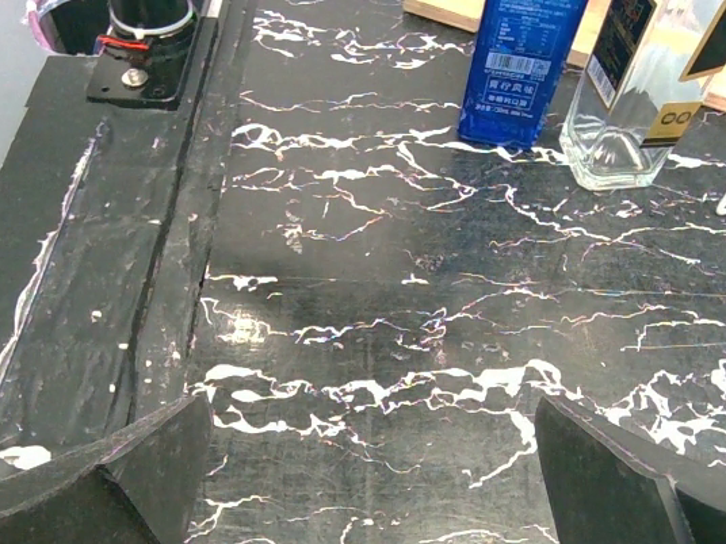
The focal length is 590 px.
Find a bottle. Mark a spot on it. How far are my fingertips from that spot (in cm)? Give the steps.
Where the fingertips would meet: pixel (372, 406), depth ≈ 14.9 cm
Bottle: pixel (668, 39), depth ≈ 32.8 cm
Ahead = object depth − fingertip depth = 32.8 − 14.9 = 17.9 cm
Right of the fingertips ≈ 16.4 cm
Down from the fingertips ≈ -18.3 cm
Straight-line distance = √(ahead² + right² + down²) = √(17.9² + 16.4² + (-18.3)²) = 30.4 cm
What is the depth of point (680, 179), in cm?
43.7
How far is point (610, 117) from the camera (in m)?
0.374
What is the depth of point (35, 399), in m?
0.321
